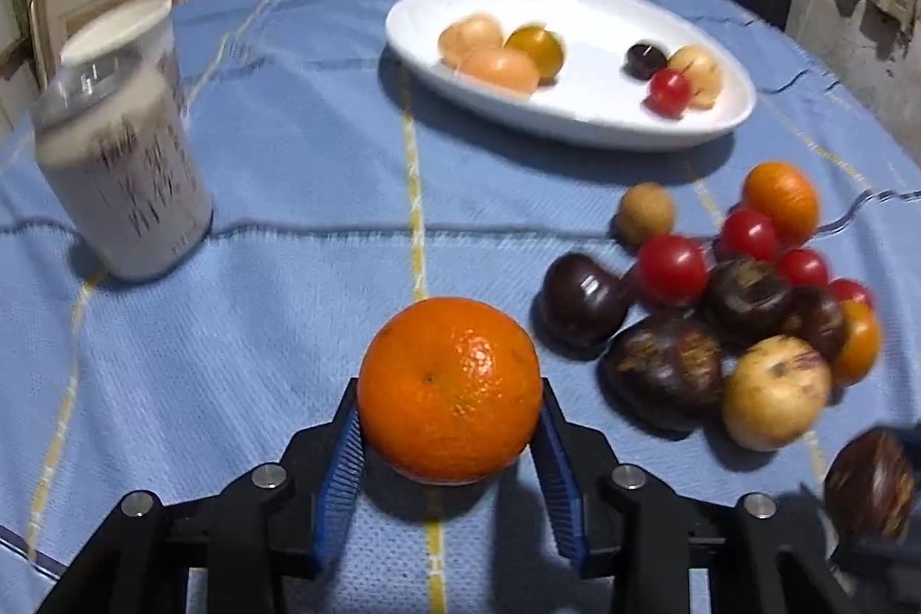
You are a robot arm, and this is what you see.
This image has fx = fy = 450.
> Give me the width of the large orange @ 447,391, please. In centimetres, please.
Close to 4.2 cm.
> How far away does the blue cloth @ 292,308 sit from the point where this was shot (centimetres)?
About 16.8 cm.
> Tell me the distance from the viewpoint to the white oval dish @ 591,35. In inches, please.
Close to 12.8 in.
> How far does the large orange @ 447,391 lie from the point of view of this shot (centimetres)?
Depth: 9.2 cm.
